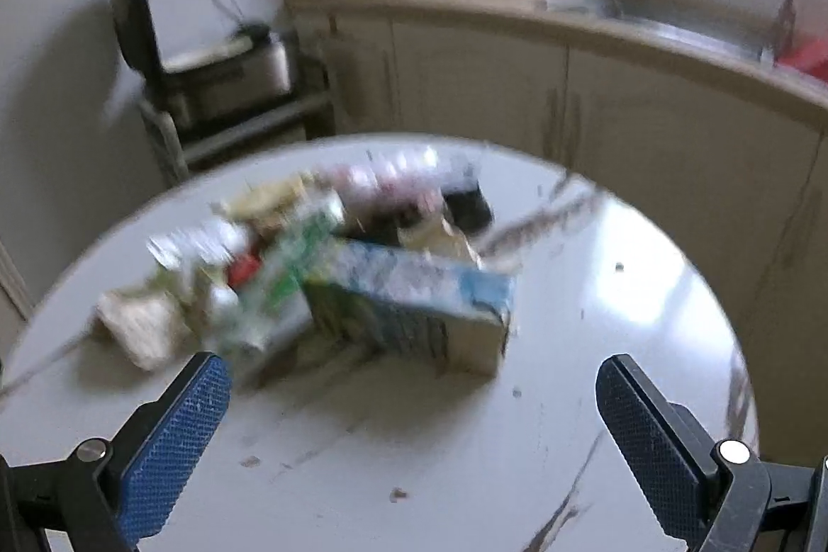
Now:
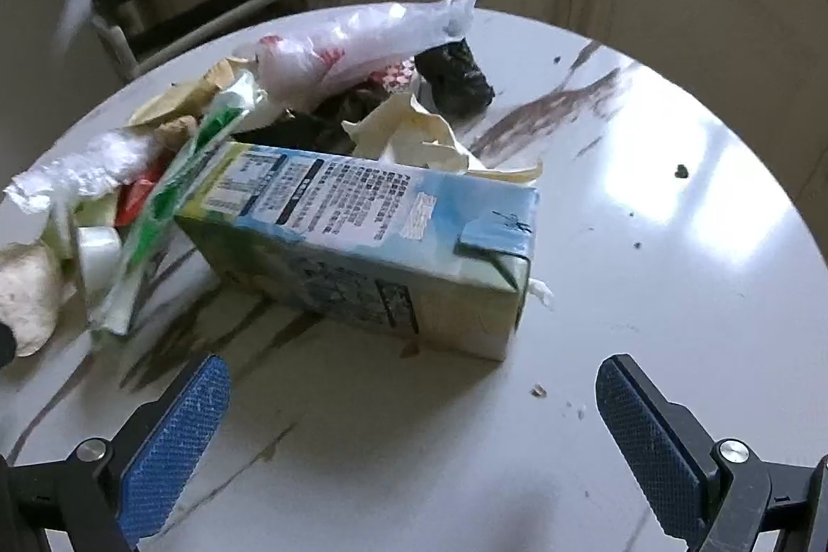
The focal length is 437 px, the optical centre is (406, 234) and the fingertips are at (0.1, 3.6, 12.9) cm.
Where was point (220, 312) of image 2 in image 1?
[313, 346]
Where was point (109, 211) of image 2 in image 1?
[220, 273]
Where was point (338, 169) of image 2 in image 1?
[402, 257]
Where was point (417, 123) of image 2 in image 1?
[444, 235]
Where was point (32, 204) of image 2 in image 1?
[166, 260]
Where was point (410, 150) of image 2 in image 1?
[439, 251]
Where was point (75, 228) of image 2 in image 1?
[206, 282]
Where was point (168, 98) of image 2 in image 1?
[254, 197]
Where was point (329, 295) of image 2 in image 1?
[395, 333]
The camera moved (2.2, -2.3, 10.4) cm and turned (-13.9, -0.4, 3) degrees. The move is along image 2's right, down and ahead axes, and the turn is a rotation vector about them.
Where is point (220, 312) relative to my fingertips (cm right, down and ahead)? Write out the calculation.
Same point in image 1: (313, 346)
Lens distortion: too large to triangulate
Depth ≈ 16.1 cm
Right of the camera ≈ -7.4 cm
Down from the camera ≈ 3.1 cm
From the fingertips = (right, down, depth) − fingertips = (-7.4, 3.1, 16.1) − (0.1, 3.6, 12.9) = (-7.5, -0.5, 3.2) cm
If I closed now, would that point be between the fingertips? no
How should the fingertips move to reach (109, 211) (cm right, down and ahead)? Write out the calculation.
Same point in image 1: (220, 273)
Lens distortion: too large to triangulate
Depth ≈ 18.1 cm
Right of the camera ≈ -14.8 cm
Down from the camera ≈ -1.1 cm
From the fingertips = (right, down, depth) − fingertips = (-14.8, -1.1, 18.1) − (0.1, 3.6, 12.9) = (-14.9, -4.7, 5.2) cm
If I closed now, would that point be between the fingertips? no
